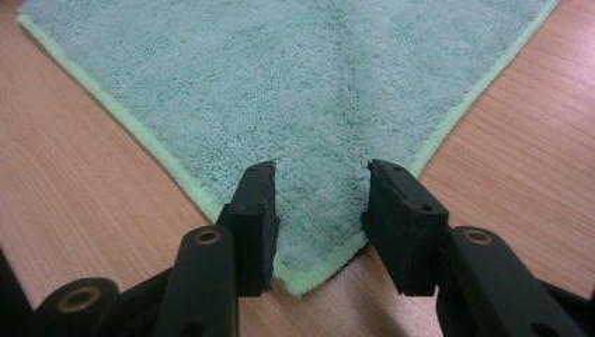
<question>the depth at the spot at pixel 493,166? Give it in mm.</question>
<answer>Approximately 121 mm.</answer>
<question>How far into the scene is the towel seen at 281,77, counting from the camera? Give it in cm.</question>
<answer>Approximately 14.2 cm.</answer>
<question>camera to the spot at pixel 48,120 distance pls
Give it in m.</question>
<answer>Approximately 0.144 m.</answer>
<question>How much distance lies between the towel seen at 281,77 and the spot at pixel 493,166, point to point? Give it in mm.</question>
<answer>Approximately 98 mm.</answer>
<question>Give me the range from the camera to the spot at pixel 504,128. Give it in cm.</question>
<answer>Approximately 13.2 cm.</answer>
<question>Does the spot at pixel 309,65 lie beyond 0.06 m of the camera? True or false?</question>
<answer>True.</answer>
